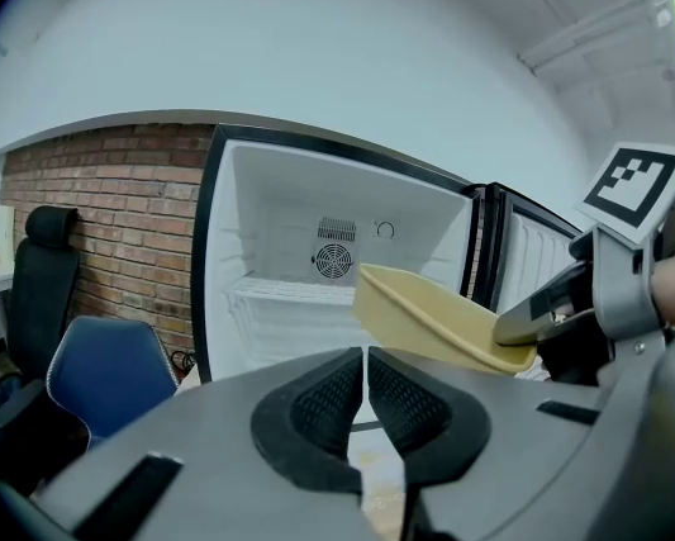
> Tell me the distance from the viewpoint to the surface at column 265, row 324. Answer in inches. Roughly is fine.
18
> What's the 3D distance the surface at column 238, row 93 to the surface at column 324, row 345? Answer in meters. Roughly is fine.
0.77
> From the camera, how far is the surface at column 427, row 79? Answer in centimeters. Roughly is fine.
49
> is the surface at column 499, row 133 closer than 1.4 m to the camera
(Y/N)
Y.
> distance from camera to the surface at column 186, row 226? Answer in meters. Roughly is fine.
0.58
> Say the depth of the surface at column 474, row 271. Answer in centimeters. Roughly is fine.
28
